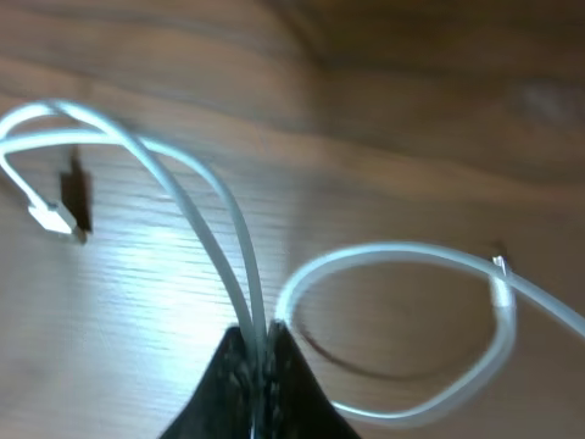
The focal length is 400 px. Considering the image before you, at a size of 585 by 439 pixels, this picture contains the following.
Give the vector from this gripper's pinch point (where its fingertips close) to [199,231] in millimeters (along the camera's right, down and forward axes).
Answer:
(-30, -29, 73)

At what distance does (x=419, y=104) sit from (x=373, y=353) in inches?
4.56

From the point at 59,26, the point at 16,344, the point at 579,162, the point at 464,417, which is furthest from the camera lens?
the point at 464,417

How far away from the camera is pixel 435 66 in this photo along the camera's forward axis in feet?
0.485

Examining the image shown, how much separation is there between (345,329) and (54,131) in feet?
0.506

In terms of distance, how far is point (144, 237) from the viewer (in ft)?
0.549

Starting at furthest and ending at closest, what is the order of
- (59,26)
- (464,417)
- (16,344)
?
(464,417) > (16,344) > (59,26)

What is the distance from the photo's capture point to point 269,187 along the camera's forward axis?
16.2 cm

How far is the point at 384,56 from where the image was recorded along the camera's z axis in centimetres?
14.6

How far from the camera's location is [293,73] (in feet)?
0.479

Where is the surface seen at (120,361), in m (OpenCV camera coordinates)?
(-0.088, 0.072, 0.193)

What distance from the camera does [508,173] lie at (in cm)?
16.5

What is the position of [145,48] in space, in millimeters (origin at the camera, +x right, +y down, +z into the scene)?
(-54, -63, 140)

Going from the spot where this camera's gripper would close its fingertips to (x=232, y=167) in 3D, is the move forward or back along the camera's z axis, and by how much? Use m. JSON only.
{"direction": "forward", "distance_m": 0.064}

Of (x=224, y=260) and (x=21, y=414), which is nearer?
(x=224, y=260)

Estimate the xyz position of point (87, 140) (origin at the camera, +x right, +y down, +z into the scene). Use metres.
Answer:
(-0.083, -0.032, 0.151)

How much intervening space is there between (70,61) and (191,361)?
145mm

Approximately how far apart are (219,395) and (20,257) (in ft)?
0.512

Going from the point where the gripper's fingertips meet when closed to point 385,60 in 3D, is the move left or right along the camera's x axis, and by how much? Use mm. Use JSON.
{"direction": "right", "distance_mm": 44}

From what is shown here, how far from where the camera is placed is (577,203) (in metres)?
0.171

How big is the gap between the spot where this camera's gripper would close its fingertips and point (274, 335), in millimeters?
15

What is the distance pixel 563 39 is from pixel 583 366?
150mm

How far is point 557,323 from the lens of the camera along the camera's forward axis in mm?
193

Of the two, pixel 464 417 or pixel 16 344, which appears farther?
pixel 464 417

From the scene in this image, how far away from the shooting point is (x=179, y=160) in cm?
15.6

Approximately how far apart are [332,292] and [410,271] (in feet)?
0.115
